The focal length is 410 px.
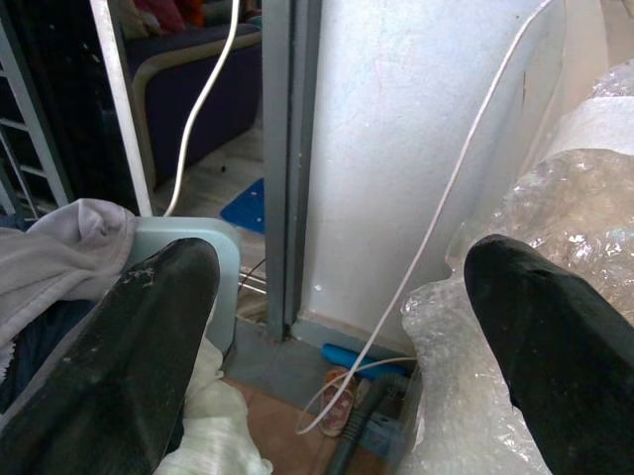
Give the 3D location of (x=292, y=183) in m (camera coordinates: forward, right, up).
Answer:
(0.771, -0.054, 0.103)

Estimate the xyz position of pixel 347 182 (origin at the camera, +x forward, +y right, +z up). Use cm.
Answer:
(76.3, 5.0, 10.3)

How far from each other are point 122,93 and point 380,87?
643 millimetres

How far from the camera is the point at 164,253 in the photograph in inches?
3.32

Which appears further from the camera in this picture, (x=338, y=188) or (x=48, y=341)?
(x=338, y=188)

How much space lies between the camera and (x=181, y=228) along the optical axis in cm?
39.5

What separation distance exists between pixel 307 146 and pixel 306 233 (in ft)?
0.652

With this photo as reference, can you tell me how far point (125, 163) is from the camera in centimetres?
110.3

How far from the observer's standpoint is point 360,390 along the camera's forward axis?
2.918 ft

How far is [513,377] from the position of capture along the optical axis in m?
0.083

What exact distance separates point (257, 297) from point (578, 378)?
42.47 inches

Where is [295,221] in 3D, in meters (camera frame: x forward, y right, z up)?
(0.817, -0.051, 0.032)

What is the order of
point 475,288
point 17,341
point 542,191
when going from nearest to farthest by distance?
point 475,288
point 542,191
point 17,341

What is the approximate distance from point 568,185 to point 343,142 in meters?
0.586

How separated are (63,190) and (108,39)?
0.388m

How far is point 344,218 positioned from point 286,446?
509mm

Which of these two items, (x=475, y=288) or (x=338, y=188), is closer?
(x=475, y=288)

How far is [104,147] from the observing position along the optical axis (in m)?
1.085

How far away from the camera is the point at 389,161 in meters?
0.709

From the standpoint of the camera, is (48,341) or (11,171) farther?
(11,171)

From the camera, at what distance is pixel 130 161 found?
1043mm

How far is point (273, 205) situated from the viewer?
0.804m

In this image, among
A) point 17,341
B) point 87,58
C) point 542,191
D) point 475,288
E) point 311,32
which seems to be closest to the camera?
point 475,288
